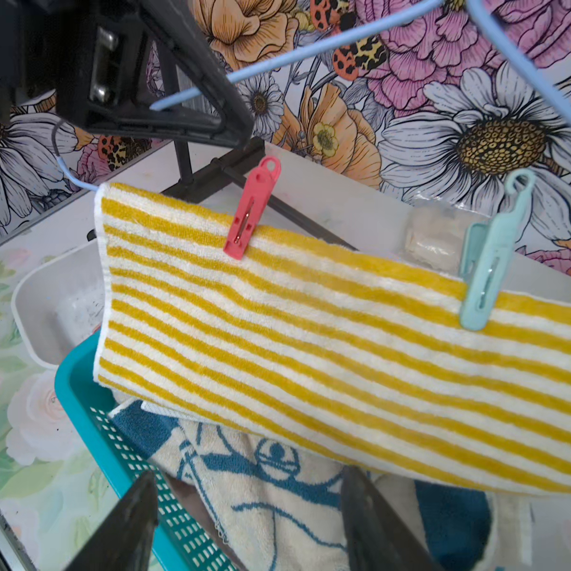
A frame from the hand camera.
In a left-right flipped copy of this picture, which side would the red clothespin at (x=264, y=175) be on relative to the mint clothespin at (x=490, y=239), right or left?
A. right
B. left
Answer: A. right
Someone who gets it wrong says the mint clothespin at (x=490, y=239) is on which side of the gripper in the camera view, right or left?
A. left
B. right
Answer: A. left
